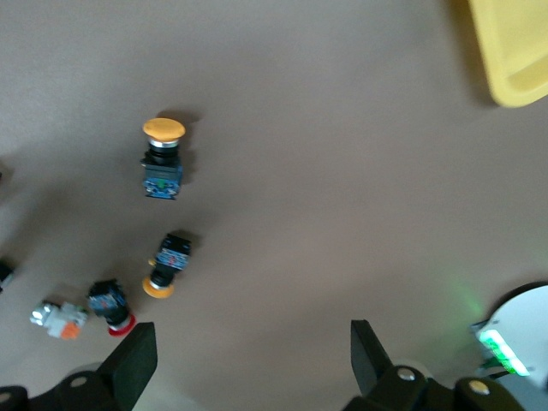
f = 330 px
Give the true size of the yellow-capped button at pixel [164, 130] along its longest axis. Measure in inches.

My estimate is 1.5 inches.

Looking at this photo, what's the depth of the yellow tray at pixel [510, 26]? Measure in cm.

Depth: 31.9 centimetres.

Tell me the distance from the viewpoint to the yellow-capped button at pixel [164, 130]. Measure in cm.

The depth is 31.7 centimetres.

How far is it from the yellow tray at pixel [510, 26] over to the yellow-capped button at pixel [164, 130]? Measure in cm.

Looks like 35.0 centimetres.

